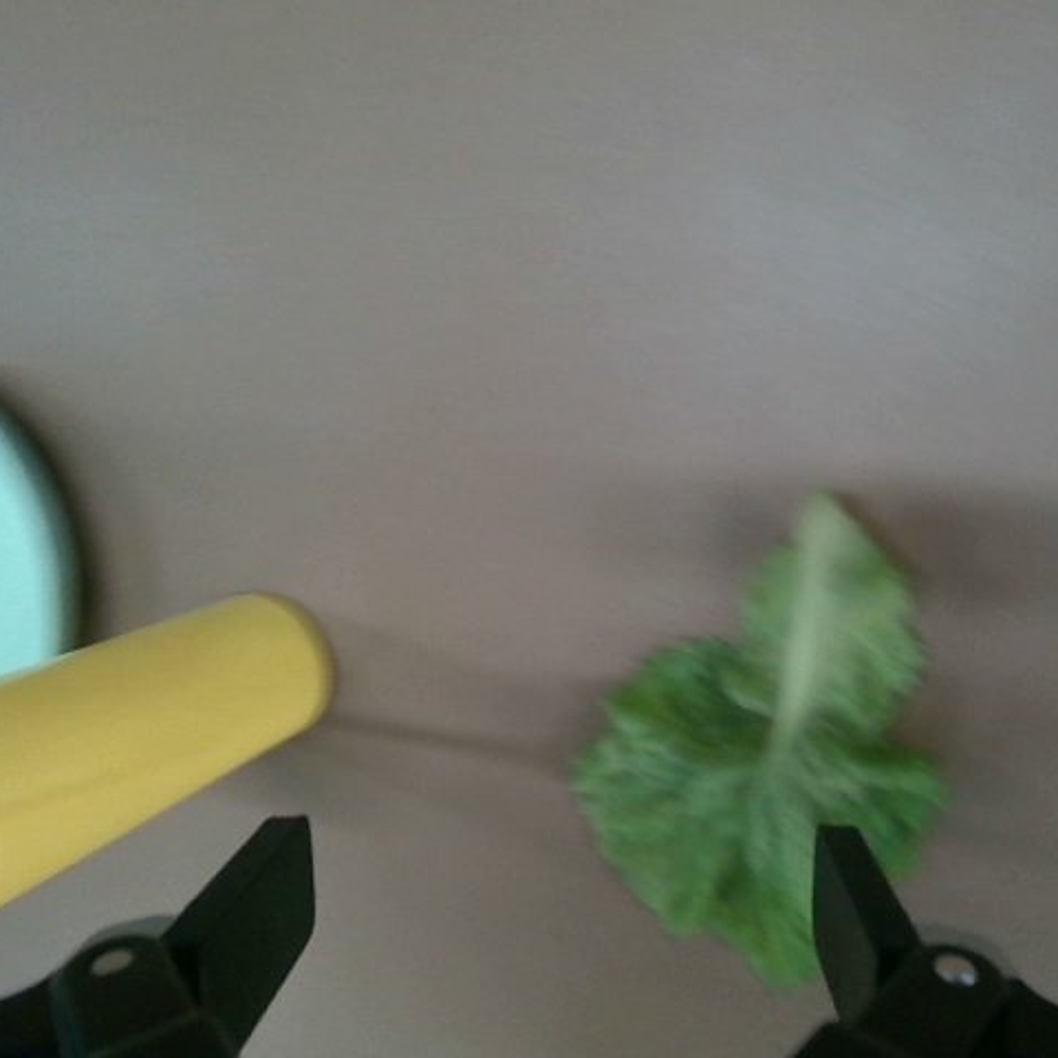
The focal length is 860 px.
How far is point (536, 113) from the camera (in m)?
0.285
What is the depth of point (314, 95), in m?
0.309
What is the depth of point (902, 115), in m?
0.251
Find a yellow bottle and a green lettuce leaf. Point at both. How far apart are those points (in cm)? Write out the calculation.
Yellow bottle: pixel (51, 759), depth ≈ 24.0 cm
Green lettuce leaf: pixel (741, 743), depth ≈ 28.9 cm
Offset across the image ≈ 20.2 cm
Depth offset = 28.9 − 24.0 = 4.9 cm
Straight-line distance = √(offset across the image² + depth offset²) = √(20.2² + 4.9²) = 20.8 cm
